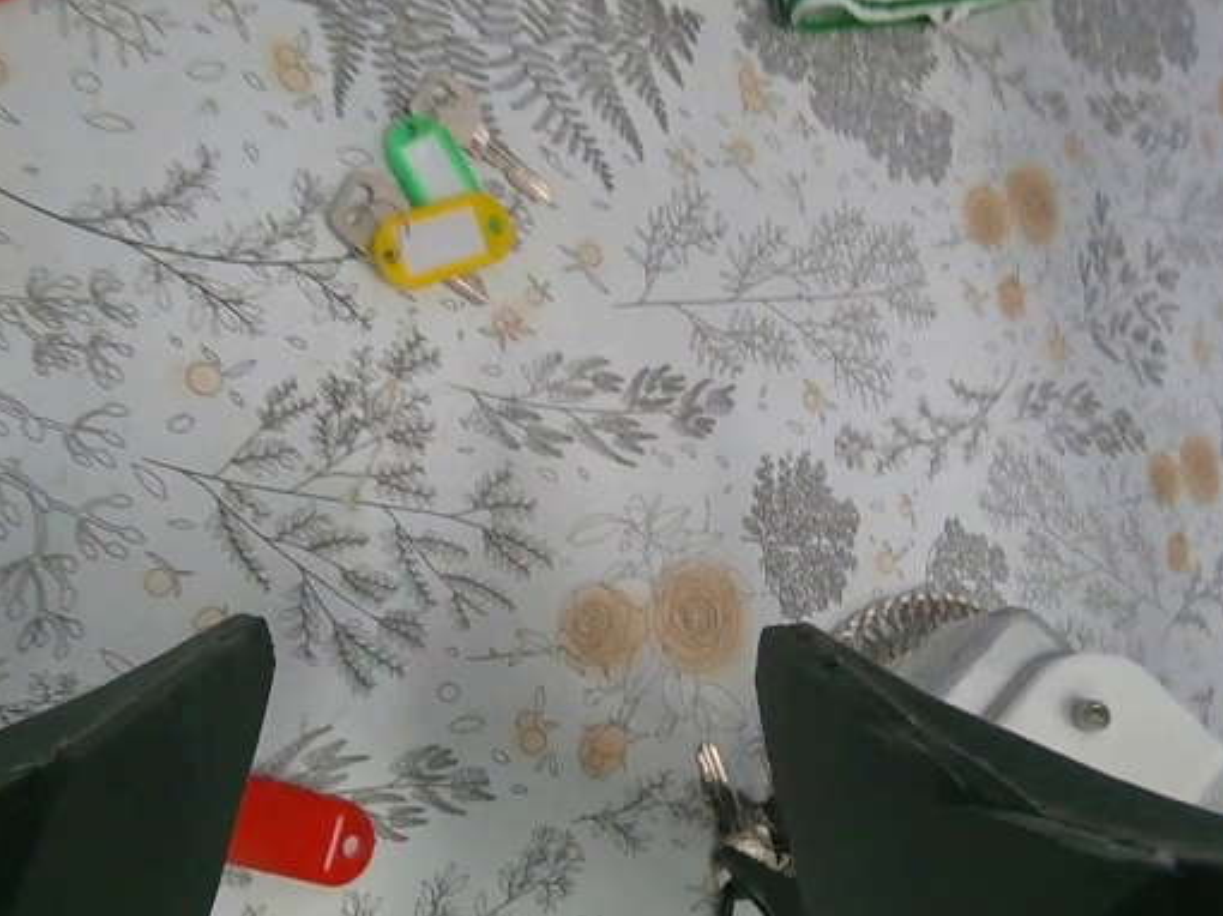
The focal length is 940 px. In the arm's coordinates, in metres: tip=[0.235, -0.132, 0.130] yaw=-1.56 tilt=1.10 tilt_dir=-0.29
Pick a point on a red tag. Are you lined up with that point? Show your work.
Red tag: at (300, 835)
Spot straight below the gripper: (292, 648)
Offset right in the picture ≈ 0.002 m
Offset up in the picture ≈ -0.048 m
Picture right, in the arm's axes = (cos(yaw), sin(yaw)) = (cos(-1.56), sin(-1.56)) = (0.011, -1.000)
Picture up, in the arm's axes = (-sin(yaw), cos(yaw)) = (1.000, 0.011)
Move = offset right × picture right + offset up × picture up = 0.002 × (0.011, -1.000) + (-0.048) × (1.000, 0.011) = (-0.048, -0.003) m
New position = tip + move = (0.235, -0.132) + (-0.048, -0.003) = (0.187, -0.135) m
Length of the move = √((-0.048)² + (-0.003)²) = 0.048 m
Lined up (within 0.02 m)? 0.048 ≥ 0.02, so no
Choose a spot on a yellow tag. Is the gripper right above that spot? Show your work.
Yellow tag: at (435, 243)
Spot straight below the gripper: (292, 648)
Offset right in the picture ≈ 0.036 m
Offset up in the picture ≈ 0.120 m
Picture right, in the arm's axes = (cos(yaw), sin(yaw)) = (cos(-1.56), sin(-1.56)) = (0.011, -1.000)
Picture up, in the arm's axes = (-sin(yaw), cos(yaw)) = (1.000, 0.011)
Move = offset right × picture right + offset up × picture up = 0.036 × (0.011, -1.000) + 0.120 × (1.000, 0.011) = (0.120, -0.035) m
New position = tip + move = (0.235, -0.132) + (0.120, -0.035) = (0.355, -0.167) m
Length of the move = √(0.120² + (-0.035)²) = 0.125 m
Lined up (within 0.02 m)? 0.125 ≥ 0.02, so no
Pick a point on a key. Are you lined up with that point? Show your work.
Key: at (444, 99)
Spot straight below the gripper: (292, 648)
Offset right in the picture ≈ 0.040 m
Offset up in the picture ≈ 0.170 m
Picture right, in the arm's axes = (cos(yaw), sin(yaw)) = (cos(-1.56), sin(-1.56)) = (0.011, -1.000)
Picture up, in the arm's axes = (-sin(yaw), cos(yaw)) = (1.000, 0.011)
Move = offset right × picture right + offset up × picture up = 0.040 × (0.011, -1.000) + 0.170 × (1.000, 0.011) = (0.170, -0.038) m
New position = tip + move = (0.235, -0.132) + (0.170, -0.038) = (0.405, -0.170) m
Length of the move = √(0.170² + (-0.038)²) = 0.174 m
Lined up (within 0.02 m)? 0.174 ≥ 0.02, so no
